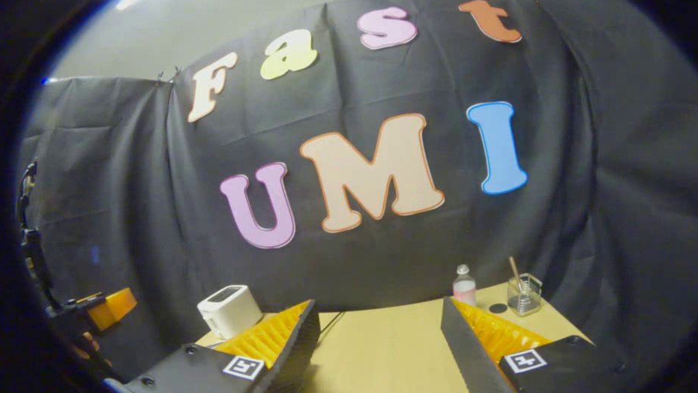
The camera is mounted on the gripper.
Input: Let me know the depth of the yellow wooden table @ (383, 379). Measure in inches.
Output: Roughly 14.9in.
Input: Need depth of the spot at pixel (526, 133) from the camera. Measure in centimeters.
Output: Roughly 56.1cm.
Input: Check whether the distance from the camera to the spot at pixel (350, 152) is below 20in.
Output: No.
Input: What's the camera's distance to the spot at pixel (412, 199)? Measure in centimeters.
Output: Roughly 64.8cm.
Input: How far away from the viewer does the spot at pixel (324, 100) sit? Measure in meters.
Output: Roughly 0.661m.
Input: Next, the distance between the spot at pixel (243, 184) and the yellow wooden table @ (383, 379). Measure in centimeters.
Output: Roughly 72.5cm.
